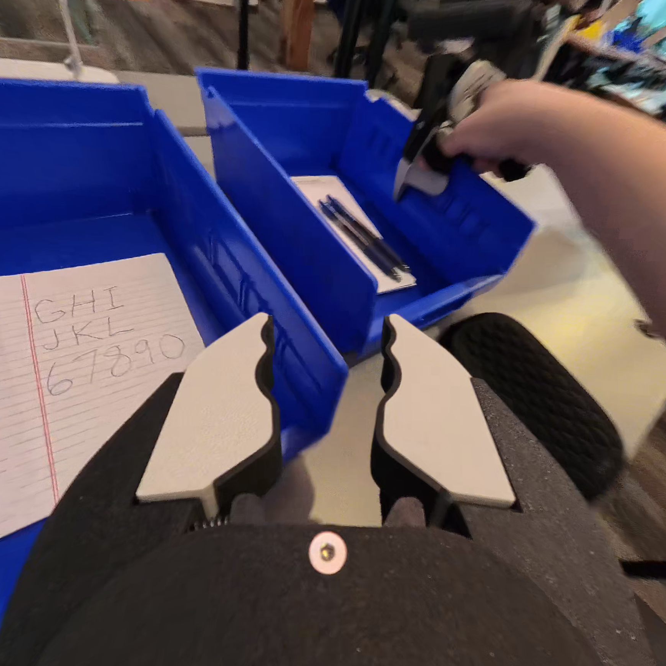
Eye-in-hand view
**Question:** How far does the surface at <346, 297> lie from the point of view of this shot?
**Answer:** Approximately 228 mm.

**Question:** Need depth of the surface at <89, 5> from the camera.
**Answer:** 2300 mm.

**Question:** Estimate depth: the surface at <418, 388>.
**Answer:** Close to 89 mm.

**Question:** quick q: the surface at <193, 111> under 300 mm from the cam? Reply YES or NO.
**Answer:** NO

**Question:** Could you work out the distance between the surface at <89, 5> and the surface at <355, 221>?
**Answer:** ~3511 mm

**Question:** Depth order question: does the surface at <584, 203> come after the surface at <355, 221> going away from the camera? Reply YES or NO.
**Answer:** NO

**Question:** Tell me the distance between the camera and the surface at <47, 174>.
**Answer:** 243 mm or so.

